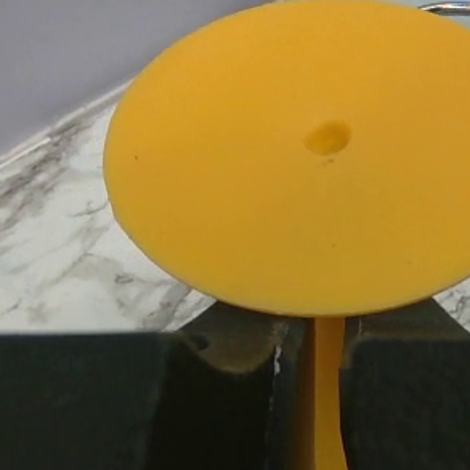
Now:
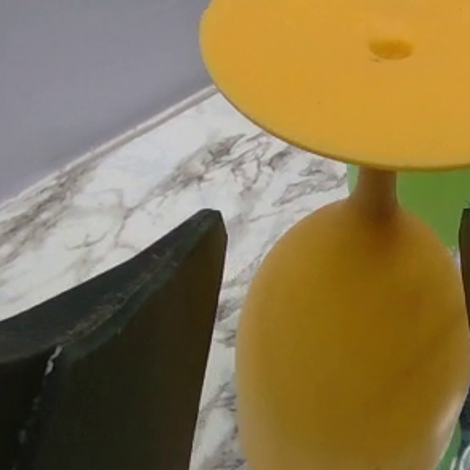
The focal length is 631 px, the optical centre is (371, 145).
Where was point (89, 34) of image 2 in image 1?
out of view
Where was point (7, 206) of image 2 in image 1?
out of view
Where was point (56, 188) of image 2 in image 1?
[51, 147]
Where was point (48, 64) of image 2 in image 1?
[45, 20]
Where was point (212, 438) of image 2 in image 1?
hidden
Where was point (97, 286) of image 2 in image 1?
on the gripper
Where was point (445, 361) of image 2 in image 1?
out of view
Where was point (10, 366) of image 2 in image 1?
on the gripper
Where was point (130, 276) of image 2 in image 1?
on the gripper
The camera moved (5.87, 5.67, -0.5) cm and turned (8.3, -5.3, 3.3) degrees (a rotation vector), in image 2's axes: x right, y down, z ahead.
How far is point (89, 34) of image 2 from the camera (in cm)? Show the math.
Match in image 1: out of view, so can't triangulate
Depth by eye ≈ 54.0 cm
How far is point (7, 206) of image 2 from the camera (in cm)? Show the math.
Match in image 1: out of view, so can't triangulate
Depth by eye ≈ 54.4 cm
